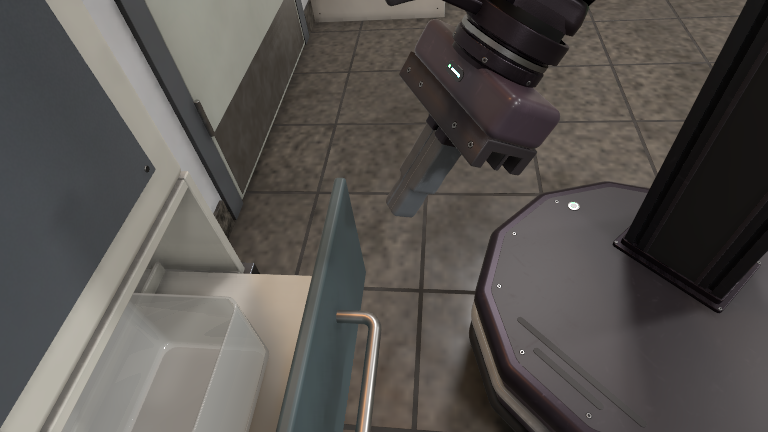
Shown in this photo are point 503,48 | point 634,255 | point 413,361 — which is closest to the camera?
point 503,48

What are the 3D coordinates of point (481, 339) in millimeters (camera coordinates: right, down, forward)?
(169, 214, 781)

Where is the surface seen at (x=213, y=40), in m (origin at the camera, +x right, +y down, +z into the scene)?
(-0.422, -0.434, 1.116)

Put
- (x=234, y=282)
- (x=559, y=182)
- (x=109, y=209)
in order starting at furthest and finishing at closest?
(x=559, y=182) > (x=234, y=282) > (x=109, y=209)

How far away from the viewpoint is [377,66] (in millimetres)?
1697

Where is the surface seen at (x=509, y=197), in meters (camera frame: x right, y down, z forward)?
(0.339, -0.050, 1.218)

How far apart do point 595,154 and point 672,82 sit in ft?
1.519

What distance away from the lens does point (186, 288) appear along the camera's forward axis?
1.842ft

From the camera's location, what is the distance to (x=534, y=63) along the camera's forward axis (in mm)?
266

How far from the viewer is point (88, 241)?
32.9 cm

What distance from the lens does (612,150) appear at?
129.8cm

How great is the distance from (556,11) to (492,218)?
0.946 metres

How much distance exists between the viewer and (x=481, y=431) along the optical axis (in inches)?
33.42

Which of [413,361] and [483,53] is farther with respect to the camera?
[413,361]

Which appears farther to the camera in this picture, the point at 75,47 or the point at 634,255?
the point at 634,255

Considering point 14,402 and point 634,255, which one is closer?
point 14,402

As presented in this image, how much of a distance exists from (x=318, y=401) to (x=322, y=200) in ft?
3.102

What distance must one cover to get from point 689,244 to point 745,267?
72mm

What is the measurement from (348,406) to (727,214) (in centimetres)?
71.8

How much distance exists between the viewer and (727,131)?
21.39 inches

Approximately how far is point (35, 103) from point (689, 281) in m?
0.832

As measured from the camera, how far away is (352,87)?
162.2 centimetres

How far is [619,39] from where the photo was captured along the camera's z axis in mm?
1668
